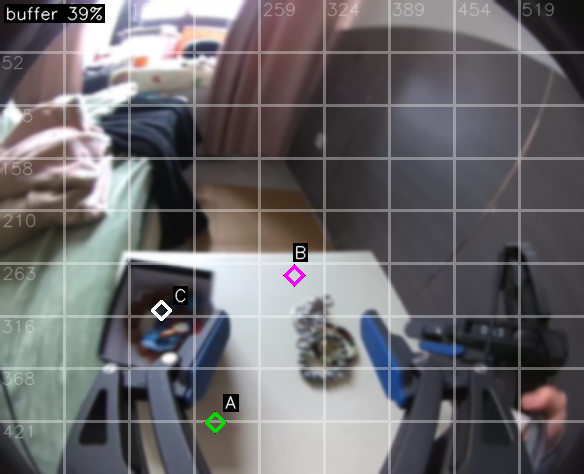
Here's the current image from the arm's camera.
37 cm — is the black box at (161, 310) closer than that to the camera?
yes
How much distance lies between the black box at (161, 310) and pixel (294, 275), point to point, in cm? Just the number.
20
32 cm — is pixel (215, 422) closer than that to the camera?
yes
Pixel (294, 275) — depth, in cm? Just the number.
34
